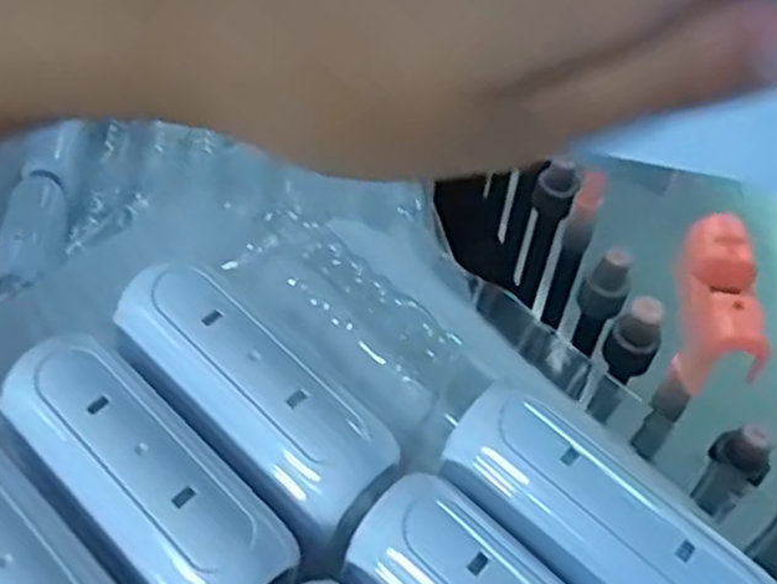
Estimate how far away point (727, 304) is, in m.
0.359
